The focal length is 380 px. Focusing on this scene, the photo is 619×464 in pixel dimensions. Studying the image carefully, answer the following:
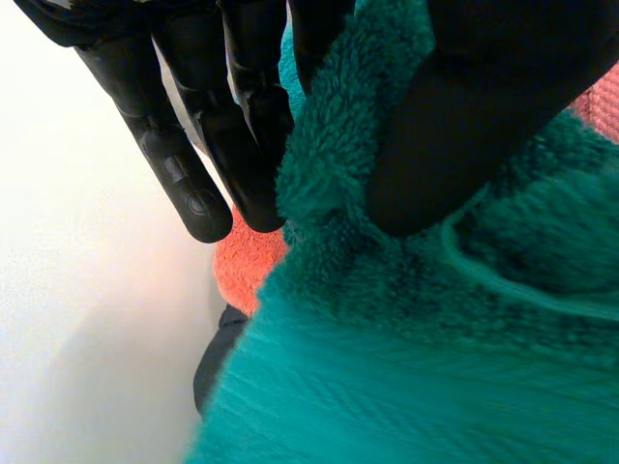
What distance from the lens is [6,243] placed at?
0.379 metres

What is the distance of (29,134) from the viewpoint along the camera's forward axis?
0.407 m

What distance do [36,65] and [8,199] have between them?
0.502 feet

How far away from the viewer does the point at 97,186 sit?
0.424 meters

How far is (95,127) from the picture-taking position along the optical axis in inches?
16.93

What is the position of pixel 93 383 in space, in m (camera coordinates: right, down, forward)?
(-0.231, 0.158, 0.401)

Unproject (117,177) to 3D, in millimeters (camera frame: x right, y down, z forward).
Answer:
(-221, -66, 433)

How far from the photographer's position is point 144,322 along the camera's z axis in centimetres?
42.7

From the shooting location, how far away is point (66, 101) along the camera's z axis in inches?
16.64

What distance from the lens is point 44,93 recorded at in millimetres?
416

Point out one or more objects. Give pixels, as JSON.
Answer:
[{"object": "teal cloth", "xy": [406, 367]}]

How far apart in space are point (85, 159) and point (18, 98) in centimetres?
9.1

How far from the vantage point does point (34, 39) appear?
16.23 inches
